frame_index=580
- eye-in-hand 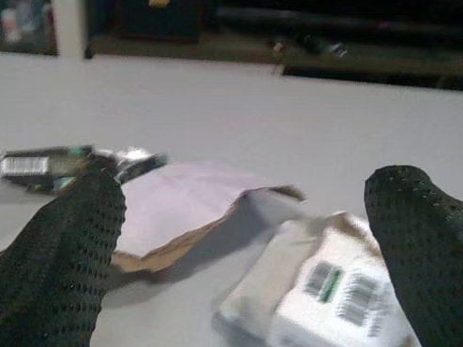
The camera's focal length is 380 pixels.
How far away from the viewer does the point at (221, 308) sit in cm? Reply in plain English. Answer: In camera coordinates, the point at (221, 308) has a depth of 20.9 cm.
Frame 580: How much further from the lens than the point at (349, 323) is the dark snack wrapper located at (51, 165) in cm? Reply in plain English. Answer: The additional distance from the camera to the dark snack wrapper located at (51, 165), beyond the point at (349, 323), is 9.3 cm.
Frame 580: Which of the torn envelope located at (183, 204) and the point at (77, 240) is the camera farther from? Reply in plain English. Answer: Comparing the point at (77, 240) and the torn envelope located at (183, 204), the more distant object is the torn envelope located at (183, 204).
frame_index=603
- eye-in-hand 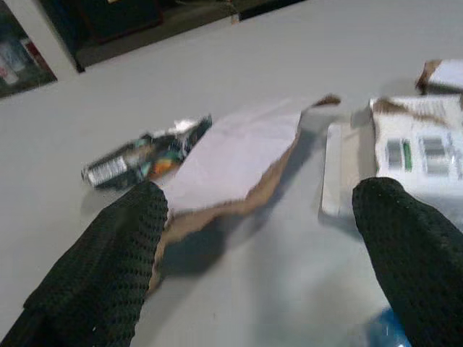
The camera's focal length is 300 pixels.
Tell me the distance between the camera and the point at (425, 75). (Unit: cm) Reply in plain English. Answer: The estimated depth of the point at (425, 75) from the camera is 24.6 cm.
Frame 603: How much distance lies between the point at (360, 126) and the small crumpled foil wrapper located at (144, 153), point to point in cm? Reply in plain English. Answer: Going straight from the point at (360, 126) to the small crumpled foil wrapper located at (144, 153) covers 18.4 cm.
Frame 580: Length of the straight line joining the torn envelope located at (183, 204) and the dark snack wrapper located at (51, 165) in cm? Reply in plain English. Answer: The Euclidean distance from the torn envelope located at (183, 204) to the dark snack wrapper located at (51, 165) measures 10.8 cm.
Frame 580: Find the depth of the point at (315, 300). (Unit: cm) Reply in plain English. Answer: The camera sees the point at (315, 300) at a depth of 19.0 cm.
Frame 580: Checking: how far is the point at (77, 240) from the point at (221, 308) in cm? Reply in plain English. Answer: The distance from the point at (77, 240) to the point at (221, 308) is 15.4 cm.
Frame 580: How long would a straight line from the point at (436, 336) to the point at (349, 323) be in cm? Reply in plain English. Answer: In the real scene, the point at (436, 336) and the point at (349, 323) are separated by 11.5 cm, point to point.
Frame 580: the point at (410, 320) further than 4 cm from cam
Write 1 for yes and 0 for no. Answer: 1
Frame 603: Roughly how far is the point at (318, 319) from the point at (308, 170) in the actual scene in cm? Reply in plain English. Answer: The real-world distance between the point at (318, 319) and the point at (308, 170) is approximately 11.3 cm.
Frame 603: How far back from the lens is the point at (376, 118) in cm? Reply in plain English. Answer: The distance from the camera to the point at (376, 118) is 21.1 cm.
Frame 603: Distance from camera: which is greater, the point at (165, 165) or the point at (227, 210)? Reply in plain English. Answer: Ranking the point at (165, 165) and the point at (227, 210) by depth, the farther comes out as the point at (165, 165).
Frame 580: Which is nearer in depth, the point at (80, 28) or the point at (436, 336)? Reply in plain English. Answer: Comparing the point at (80, 28) and the point at (436, 336), the smaller distance from the camera belongs to the point at (436, 336).
